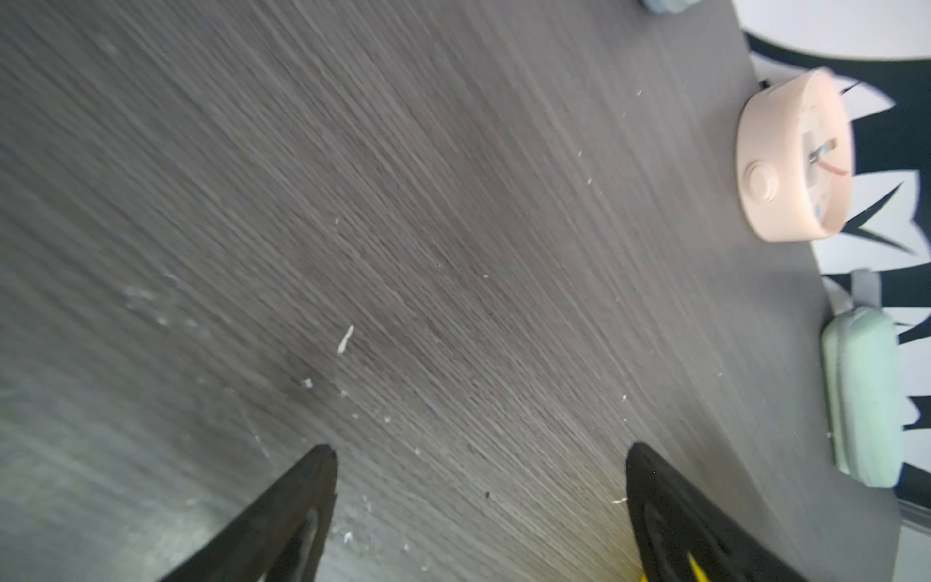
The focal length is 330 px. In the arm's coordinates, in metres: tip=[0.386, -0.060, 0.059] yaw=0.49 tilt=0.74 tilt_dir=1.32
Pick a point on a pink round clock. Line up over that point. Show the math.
Pink round clock: pixel (790, 161)
Spot straight below the gripper: (417, 427)
Offset right in the image ≈ 0.271 m
Offset up in the image ≈ 0.141 m
Image right, in the arm's axes = (cos(yaw), sin(yaw)) = (cos(0.49), sin(0.49)) = (0.882, 0.471)
Image up, in the arm's axes = (-sin(yaw), cos(yaw)) = (-0.471, 0.882)
Move = offset right · image right + offset up · image up = 0.271 · (0.882, 0.471) + 0.141 · (-0.471, 0.882) = (0.173, 0.252) m
Goal = tip + move = (0.386, -0.060) + (0.173, 0.252) = (0.559, 0.192) m
Length of the move = √(0.173² + 0.252²) = 0.306 m
Lined up before the move (within 0.02 m)? 0.306 ≥ 0.02, so no
